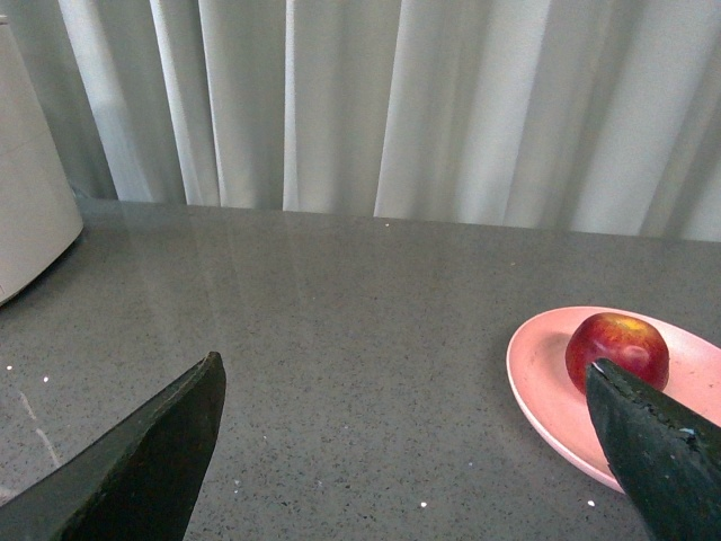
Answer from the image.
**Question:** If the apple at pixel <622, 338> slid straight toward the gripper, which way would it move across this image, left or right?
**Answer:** Left

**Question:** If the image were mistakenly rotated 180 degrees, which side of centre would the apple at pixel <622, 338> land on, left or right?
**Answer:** Left

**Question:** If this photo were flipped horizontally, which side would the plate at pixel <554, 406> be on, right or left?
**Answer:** Left

